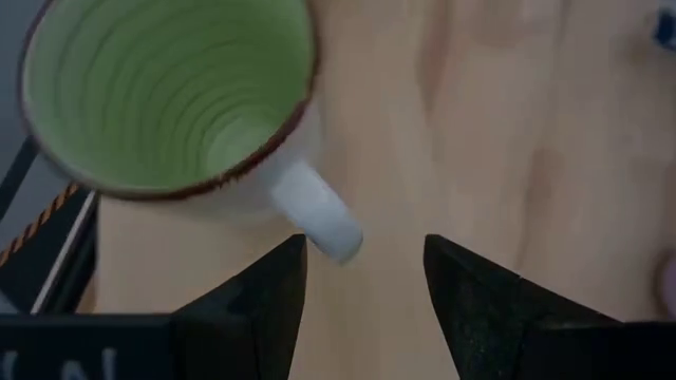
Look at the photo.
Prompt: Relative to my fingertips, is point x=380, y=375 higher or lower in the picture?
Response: lower

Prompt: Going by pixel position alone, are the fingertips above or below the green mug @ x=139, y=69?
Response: below

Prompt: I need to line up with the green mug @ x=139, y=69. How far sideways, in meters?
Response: left 0.082 meters

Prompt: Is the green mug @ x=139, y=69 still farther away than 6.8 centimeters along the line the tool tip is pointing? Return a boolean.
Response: false

